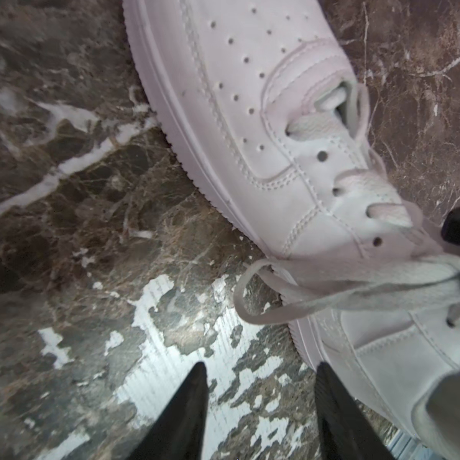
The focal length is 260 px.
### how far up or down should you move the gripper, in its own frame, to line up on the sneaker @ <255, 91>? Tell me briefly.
Shift 88 millimeters up.

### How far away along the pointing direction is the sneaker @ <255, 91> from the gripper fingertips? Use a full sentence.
The approach depth from the fingertips to the sneaker @ <255, 91> is about 41 millimeters.

